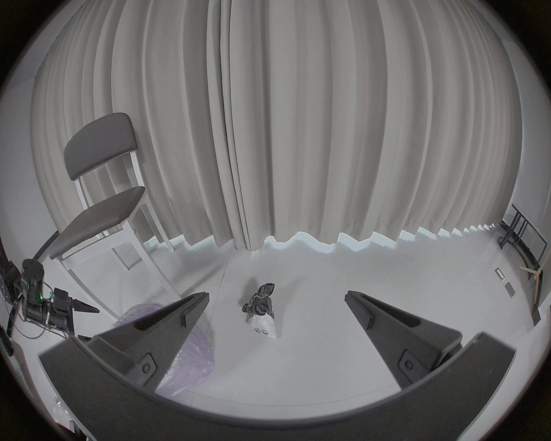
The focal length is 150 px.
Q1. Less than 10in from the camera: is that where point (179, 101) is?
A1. no

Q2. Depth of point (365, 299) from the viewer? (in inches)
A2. 2.7

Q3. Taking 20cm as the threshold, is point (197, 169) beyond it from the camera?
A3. yes

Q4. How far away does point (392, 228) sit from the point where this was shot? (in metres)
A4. 0.709

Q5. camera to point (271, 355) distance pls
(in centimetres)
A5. 37.2

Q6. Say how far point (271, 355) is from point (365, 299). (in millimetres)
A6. 494

